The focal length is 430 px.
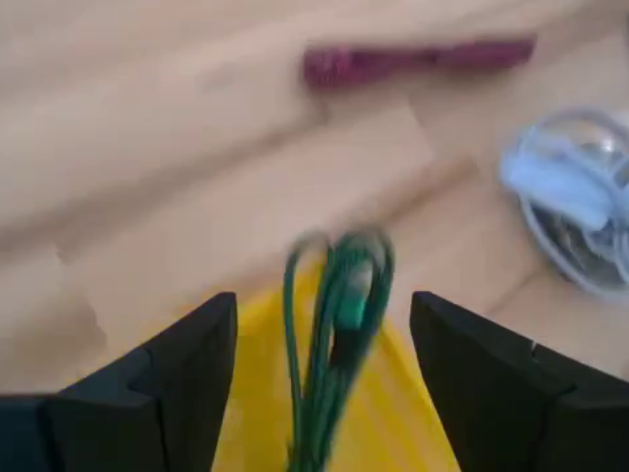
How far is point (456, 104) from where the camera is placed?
27.9cm

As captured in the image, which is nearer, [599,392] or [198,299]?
[599,392]

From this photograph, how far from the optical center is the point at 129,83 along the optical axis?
197 millimetres

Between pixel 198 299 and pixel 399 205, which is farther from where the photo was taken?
pixel 399 205

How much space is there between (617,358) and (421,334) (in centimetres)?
27.1

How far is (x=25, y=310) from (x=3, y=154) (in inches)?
2.62

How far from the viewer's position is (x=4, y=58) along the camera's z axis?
0.580 feet

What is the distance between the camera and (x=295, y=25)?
0.241m

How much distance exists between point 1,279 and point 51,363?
0.039 m

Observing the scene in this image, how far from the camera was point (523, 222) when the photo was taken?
28.3 cm

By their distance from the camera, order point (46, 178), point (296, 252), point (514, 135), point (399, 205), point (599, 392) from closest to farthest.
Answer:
point (599, 392)
point (46, 178)
point (296, 252)
point (399, 205)
point (514, 135)

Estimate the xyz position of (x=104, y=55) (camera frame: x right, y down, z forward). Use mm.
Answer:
(-100, -85, 194)

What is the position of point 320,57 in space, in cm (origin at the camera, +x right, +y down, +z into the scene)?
(0.3, -10.1, 23.9)

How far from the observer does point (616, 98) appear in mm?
352

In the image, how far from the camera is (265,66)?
22.8 centimetres

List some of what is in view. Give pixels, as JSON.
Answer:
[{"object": "green cable", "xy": [337, 308]}]

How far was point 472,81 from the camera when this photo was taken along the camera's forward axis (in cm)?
28.9

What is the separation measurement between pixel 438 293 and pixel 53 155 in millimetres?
208
